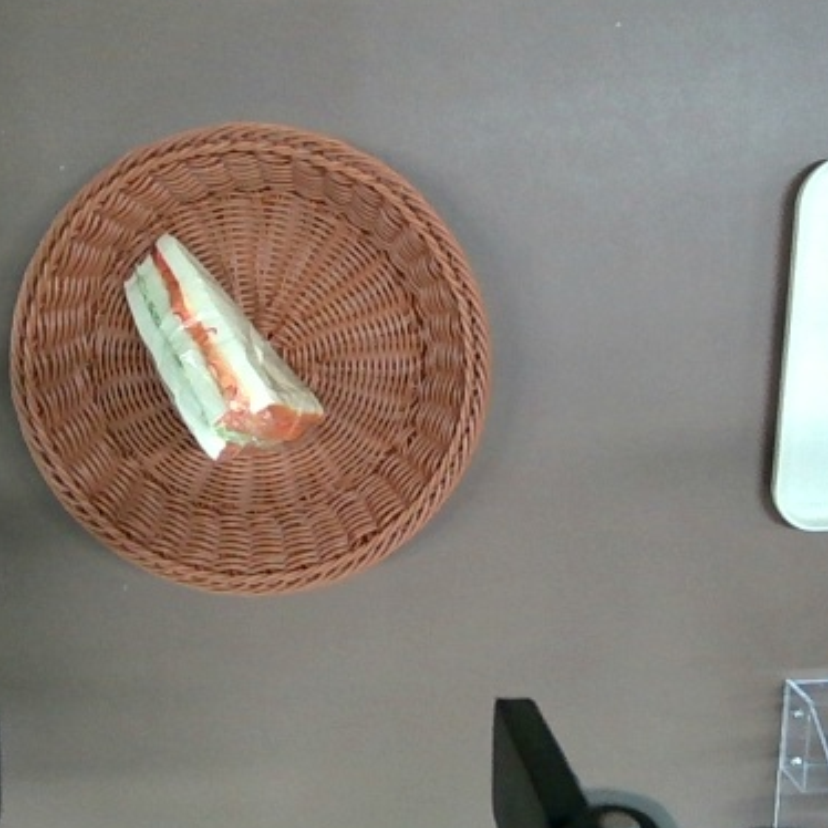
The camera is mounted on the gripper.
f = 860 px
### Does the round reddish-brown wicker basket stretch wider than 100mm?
yep

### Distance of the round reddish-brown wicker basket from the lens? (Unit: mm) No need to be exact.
557mm

